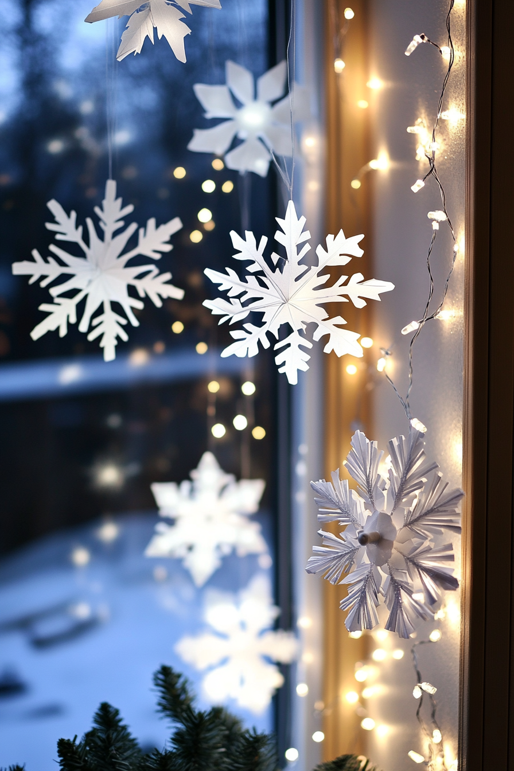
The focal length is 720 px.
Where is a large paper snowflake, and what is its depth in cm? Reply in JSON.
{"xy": [388, 534], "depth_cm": 53.1}
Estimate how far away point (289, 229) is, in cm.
53.6
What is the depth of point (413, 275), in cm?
64.5
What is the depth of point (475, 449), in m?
0.54
